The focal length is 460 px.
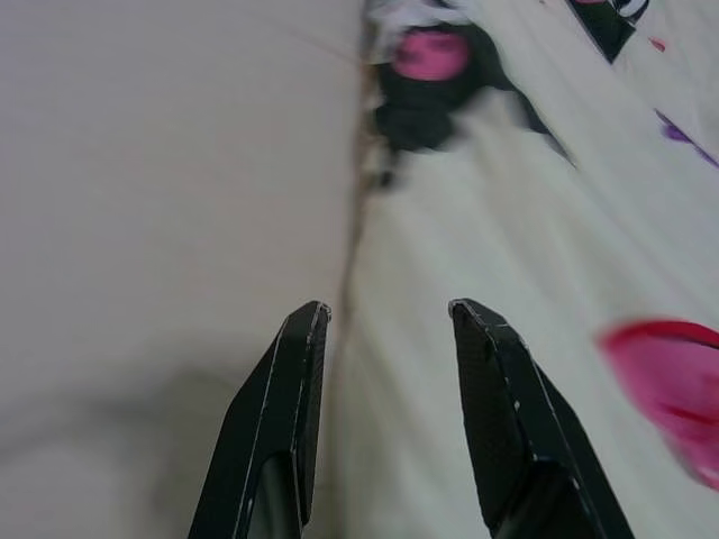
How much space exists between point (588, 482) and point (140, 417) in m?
0.156

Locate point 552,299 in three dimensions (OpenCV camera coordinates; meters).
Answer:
(0.087, 0.015, 0.212)

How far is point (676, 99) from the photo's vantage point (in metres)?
0.414

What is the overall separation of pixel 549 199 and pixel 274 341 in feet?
0.638

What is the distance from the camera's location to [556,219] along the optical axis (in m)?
0.231

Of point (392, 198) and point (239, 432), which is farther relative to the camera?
point (392, 198)

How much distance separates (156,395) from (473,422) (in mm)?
132

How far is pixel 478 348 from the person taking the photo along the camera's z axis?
8.9 centimetres

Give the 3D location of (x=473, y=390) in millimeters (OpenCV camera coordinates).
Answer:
(21, 24, 90)

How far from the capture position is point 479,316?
0.095m

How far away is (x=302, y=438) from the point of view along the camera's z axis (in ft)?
0.232

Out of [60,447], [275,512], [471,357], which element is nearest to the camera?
[275,512]

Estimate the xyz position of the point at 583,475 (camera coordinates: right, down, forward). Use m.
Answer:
(0.030, 0.029, 0.063)

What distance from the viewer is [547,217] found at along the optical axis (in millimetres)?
232

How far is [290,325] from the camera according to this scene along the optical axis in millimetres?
93

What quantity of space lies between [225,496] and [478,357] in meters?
0.051

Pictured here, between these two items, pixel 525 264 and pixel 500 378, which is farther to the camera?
pixel 525 264

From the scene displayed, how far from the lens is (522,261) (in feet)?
0.710

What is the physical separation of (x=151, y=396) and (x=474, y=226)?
0.500 ft

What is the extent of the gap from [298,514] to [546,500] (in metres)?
0.038

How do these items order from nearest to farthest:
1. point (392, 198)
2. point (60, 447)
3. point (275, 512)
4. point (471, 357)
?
point (275, 512), point (471, 357), point (60, 447), point (392, 198)

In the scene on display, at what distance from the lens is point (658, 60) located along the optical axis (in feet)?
1.461

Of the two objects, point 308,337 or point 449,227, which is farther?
point 449,227
